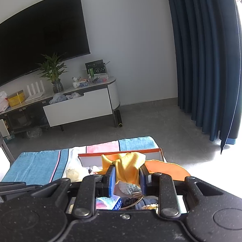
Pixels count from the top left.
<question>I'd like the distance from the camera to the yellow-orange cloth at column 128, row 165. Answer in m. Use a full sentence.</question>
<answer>The estimated depth of the yellow-orange cloth at column 128, row 165 from the camera is 0.14 m.</answer>
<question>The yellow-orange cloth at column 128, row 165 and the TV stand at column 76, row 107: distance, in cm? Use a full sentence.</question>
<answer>As the crow flies, the yellow-orange cloth at column 128, row 165 to the TV stand at column 76, row 107 is 119 cm.</answer>
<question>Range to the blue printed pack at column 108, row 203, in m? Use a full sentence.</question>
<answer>The estimated depth of the blue printed pack at column 108, row 203 from the camera is 0.24 m.</answer>
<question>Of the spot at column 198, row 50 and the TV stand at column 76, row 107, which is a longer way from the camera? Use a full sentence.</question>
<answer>Comparing how far the spot at column 198, row 50 and the TV stand at column 76, row 107 are from the camera, the farther is the TV stand at column 76, row 107.</answer>
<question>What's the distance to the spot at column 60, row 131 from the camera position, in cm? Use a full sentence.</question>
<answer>The camera sees the spot at column 60, row 131 at a depth of 160 cm.</answer>
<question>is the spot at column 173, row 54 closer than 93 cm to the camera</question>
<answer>Nope.</answer>
